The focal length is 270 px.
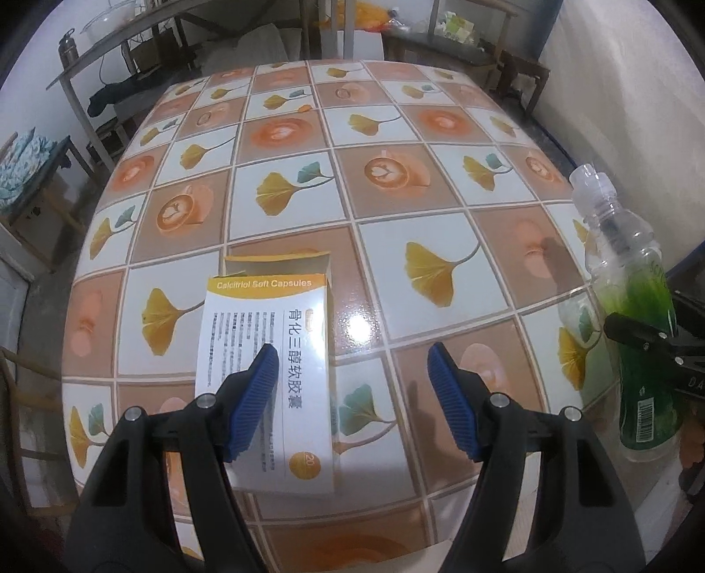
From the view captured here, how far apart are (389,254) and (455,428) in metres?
0.129

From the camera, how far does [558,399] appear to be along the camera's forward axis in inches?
5.42

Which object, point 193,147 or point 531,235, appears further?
point 193,147

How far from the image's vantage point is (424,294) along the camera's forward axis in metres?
0.175

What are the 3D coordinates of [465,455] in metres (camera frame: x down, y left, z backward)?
(0.104, -0.066, -0.126)

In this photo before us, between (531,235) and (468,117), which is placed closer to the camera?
(531,235)

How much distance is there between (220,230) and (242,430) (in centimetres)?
16.5

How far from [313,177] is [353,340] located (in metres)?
0.144

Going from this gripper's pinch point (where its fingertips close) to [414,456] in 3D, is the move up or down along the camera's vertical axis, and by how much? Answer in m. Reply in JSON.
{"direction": "down", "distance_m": 0.065}

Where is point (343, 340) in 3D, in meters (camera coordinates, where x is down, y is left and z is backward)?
(0.036, 0.006, -0.159)

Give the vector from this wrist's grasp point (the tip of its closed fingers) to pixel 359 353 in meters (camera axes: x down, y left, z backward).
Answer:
(0.008, -0.003, -0.025)

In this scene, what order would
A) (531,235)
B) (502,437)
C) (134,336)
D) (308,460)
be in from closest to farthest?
1. (502,437)
2. (308,460)
3. (134,336)
4. (531,235)

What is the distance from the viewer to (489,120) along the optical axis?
29.4 centimetres

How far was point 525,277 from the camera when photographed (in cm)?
18.2

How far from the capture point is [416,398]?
0.144m

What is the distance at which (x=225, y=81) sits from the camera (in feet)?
1.165

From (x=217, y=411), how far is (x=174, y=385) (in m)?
0.104

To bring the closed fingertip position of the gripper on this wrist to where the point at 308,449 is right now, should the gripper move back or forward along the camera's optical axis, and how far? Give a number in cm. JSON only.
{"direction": "back", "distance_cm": 2.8}

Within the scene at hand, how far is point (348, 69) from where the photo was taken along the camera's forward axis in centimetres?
36.0

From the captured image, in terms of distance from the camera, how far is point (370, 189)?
0.217 meters

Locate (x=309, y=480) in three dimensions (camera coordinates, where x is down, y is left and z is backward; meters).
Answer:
(0.086, 0.019, -0.092)

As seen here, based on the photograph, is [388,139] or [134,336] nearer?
[134,336]

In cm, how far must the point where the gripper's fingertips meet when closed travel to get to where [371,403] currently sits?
3.8

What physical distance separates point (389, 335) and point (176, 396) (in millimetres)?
143

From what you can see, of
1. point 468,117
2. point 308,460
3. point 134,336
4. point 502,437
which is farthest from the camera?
point 468,117

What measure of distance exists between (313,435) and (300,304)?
6.5cm

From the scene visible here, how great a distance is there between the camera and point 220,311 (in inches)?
5.22
